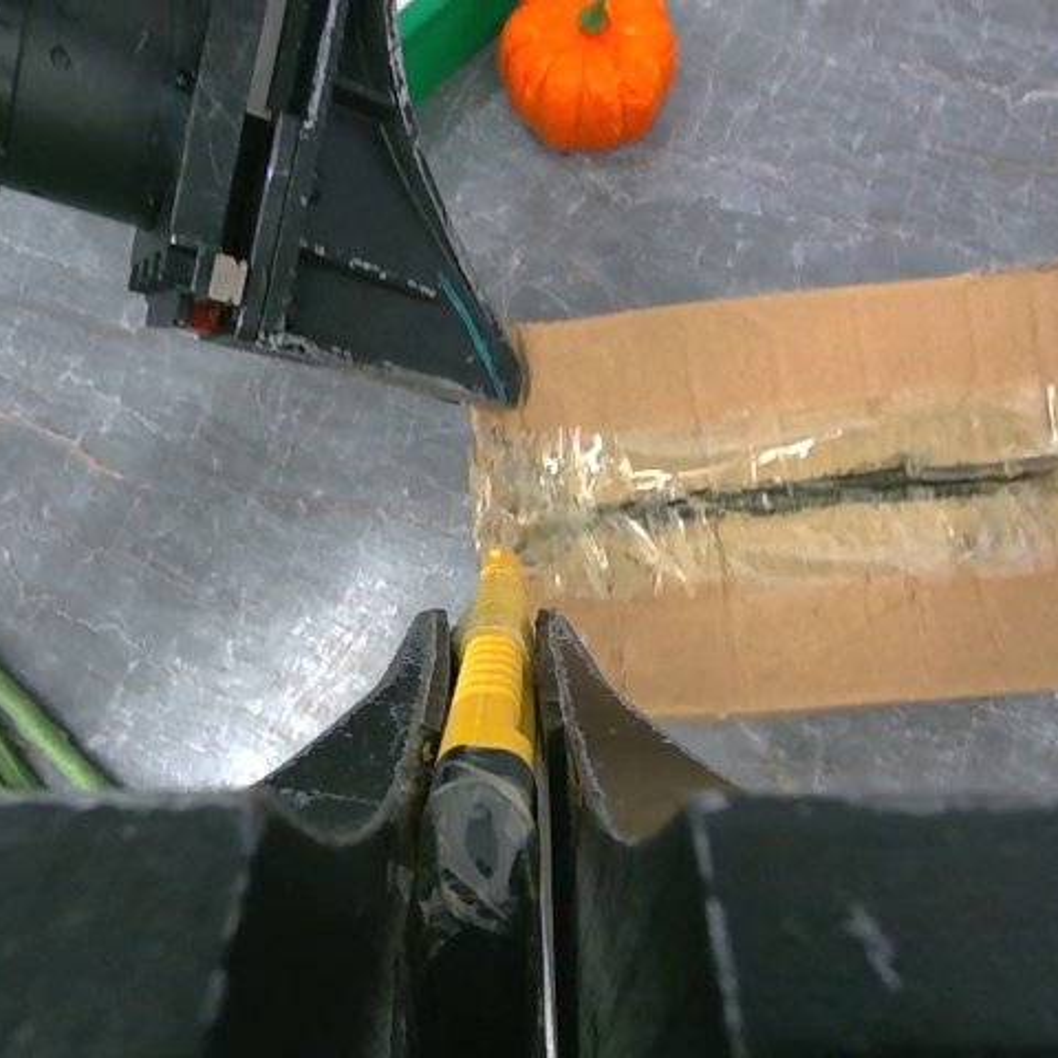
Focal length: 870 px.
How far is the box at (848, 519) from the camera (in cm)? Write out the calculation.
Real span: about 11.6 cm
Edges: (831, 290), (863, 704)
Apparent span = sqrt((863 - 831)^2 + (704 - 290)^2) = 415 px
Depth = focal length * real span / apparent span = 870 * 11.6 / 415 = 24.3 cm
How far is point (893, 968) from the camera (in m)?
0.030
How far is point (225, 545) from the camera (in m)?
0.385
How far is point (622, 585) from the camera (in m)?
0.233
